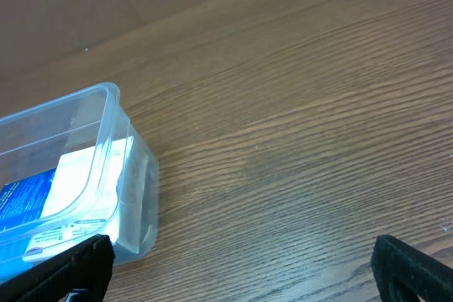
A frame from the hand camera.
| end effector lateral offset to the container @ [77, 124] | 6.2 in left |
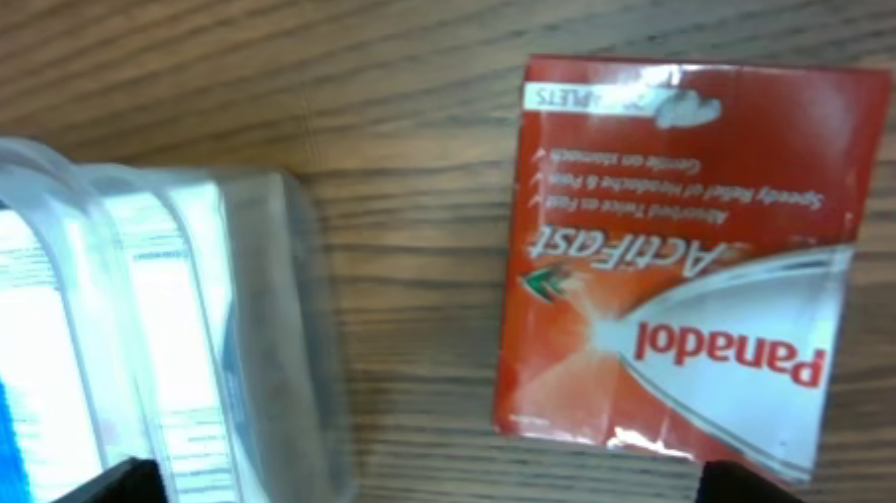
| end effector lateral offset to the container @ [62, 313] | 3.5 in left |
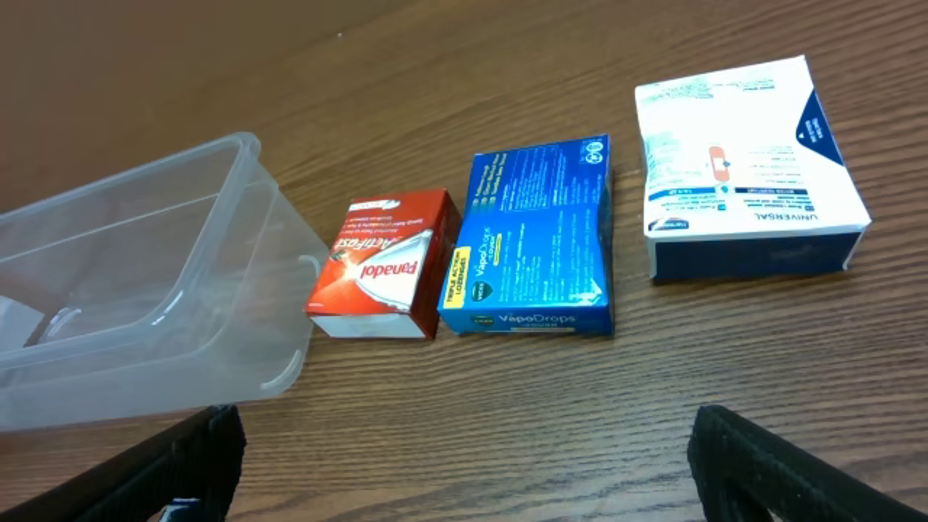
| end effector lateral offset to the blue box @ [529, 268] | 1.3 in right |
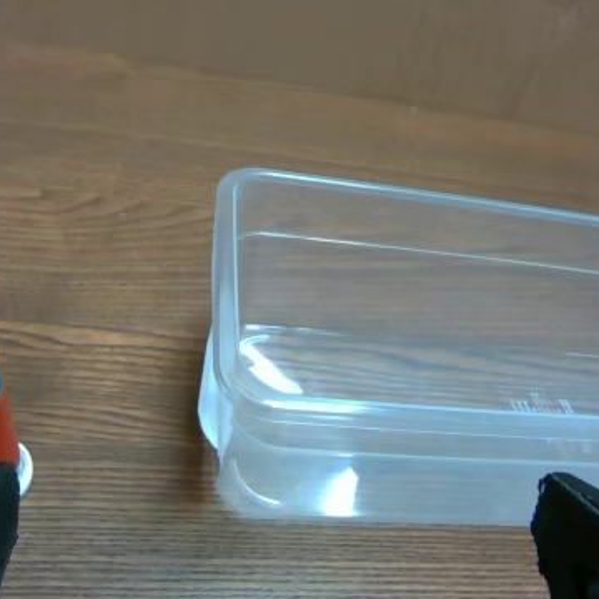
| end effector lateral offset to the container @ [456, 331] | 4.3 in right |
